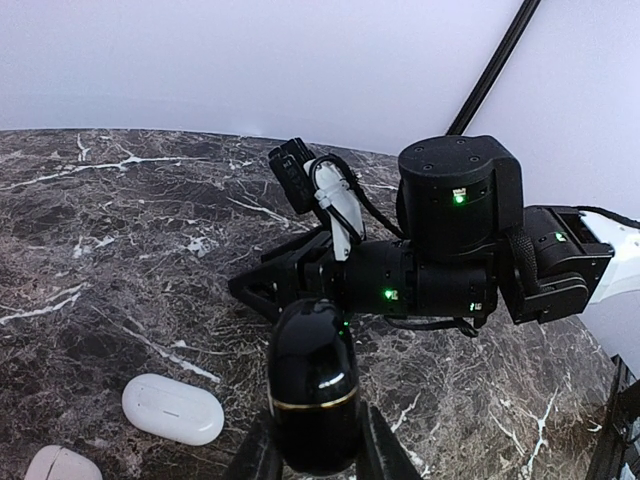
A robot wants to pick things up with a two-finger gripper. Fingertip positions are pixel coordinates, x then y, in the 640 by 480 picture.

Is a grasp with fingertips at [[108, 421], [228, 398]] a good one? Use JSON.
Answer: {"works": true}

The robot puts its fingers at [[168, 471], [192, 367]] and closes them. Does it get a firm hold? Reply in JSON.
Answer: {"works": true}

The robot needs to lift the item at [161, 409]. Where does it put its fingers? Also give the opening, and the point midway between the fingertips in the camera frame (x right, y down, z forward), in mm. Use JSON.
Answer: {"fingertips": [[161, 455], [182, 375]], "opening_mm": 61, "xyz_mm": [-92, 113, 193]}

